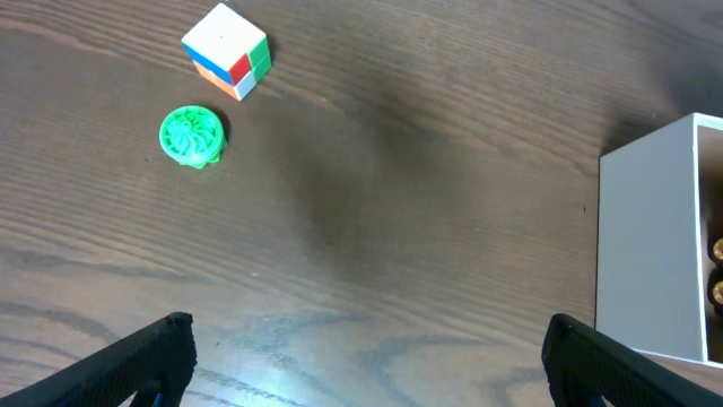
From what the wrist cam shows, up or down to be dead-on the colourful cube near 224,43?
It has to go up to point at the colourful cube near 224,43.

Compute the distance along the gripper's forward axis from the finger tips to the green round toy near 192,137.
Roughly 23.3 cm.

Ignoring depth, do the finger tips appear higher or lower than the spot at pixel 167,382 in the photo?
In the photo, the finger tips appear higher than the spot at pixel 167,382.

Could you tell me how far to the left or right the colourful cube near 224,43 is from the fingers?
Close to 11.7 cm to the left.

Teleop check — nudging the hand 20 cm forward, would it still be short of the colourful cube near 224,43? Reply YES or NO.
YES

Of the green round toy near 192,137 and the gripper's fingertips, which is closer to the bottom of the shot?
The gripper's fingertips are closer to the bottom edge than the green round toy near 192,137.

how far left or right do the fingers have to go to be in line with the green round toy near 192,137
14.5 cm to the left, approximately.

